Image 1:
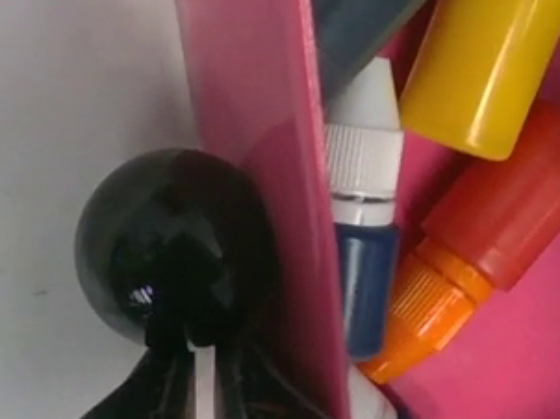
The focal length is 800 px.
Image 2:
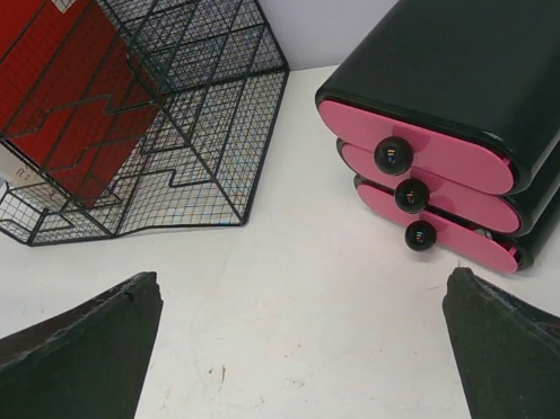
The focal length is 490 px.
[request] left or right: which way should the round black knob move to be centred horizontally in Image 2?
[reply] left
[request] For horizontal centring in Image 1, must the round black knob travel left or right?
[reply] right
